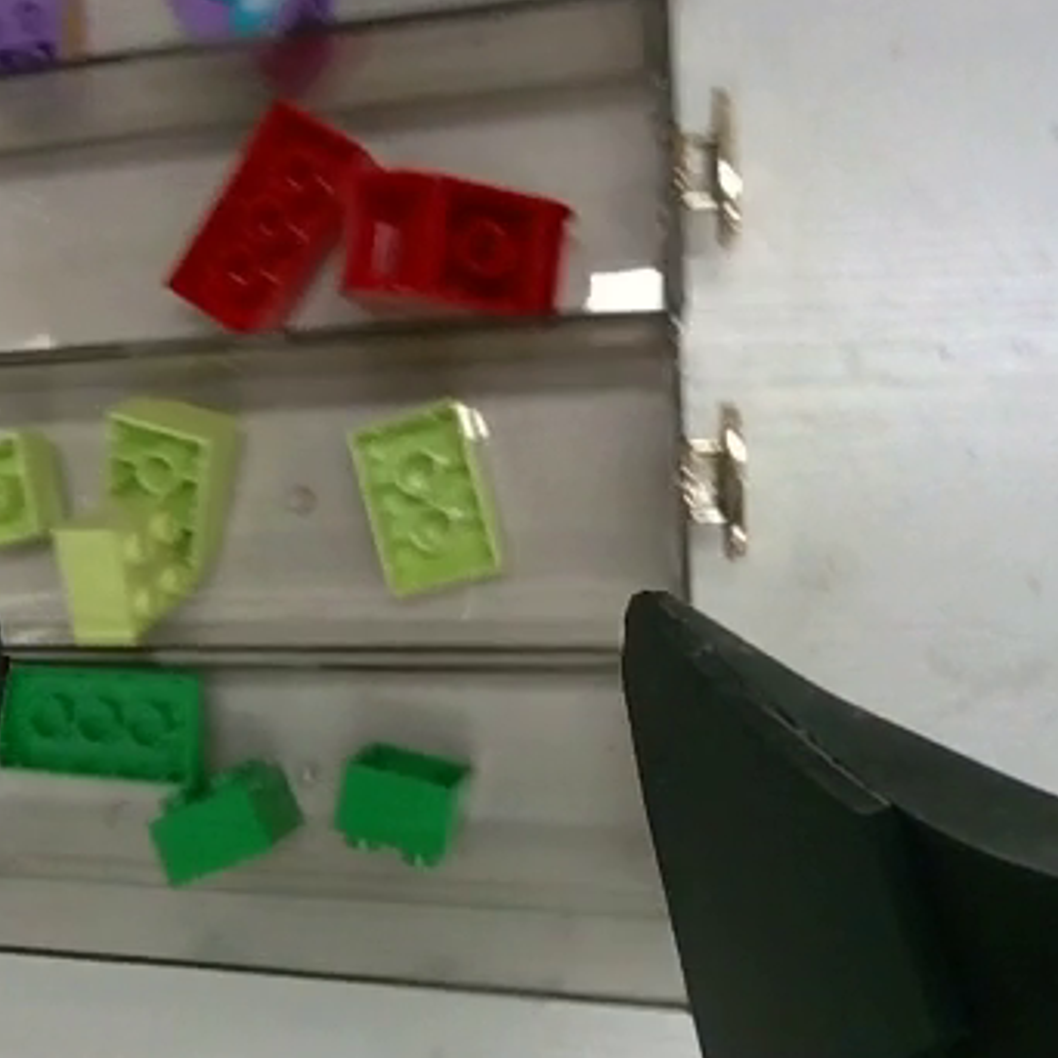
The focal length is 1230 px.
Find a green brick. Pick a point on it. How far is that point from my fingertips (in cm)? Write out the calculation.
Where the fingertips would meet: at (309, 625), depth ~ 14.9 cm
Green brick: at (419, 465), depth ~ 33.9 cm
Ahead = object depth - fingertip depth = 33.9 - 14.9 = 19.0 cm
Right of the fingertips ~ 2.4 cm
Down from the fingertips ~ -2.0 cm
Distance = sqrt(ahead**2 + right**2 + down**2) = sqrt(19.0**2 + 2.4**2 + (-2.0)**2) = 19.3 cm
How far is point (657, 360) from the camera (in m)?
0.34
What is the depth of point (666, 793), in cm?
12.9
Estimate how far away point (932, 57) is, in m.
0.33
